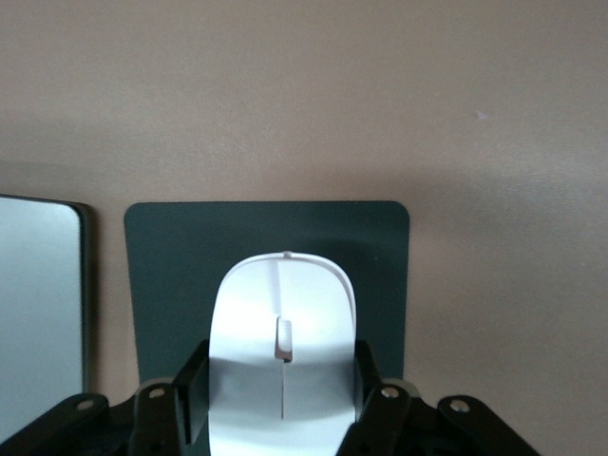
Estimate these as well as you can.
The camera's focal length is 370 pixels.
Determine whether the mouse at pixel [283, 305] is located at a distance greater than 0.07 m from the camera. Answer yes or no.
yes
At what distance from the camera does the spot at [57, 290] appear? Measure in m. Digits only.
0.210
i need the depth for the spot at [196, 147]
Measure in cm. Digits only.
20.4
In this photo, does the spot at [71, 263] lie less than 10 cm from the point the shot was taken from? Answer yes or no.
no
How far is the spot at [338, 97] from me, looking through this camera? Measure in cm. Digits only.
19.7
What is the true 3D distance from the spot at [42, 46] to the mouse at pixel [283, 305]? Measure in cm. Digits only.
19.5
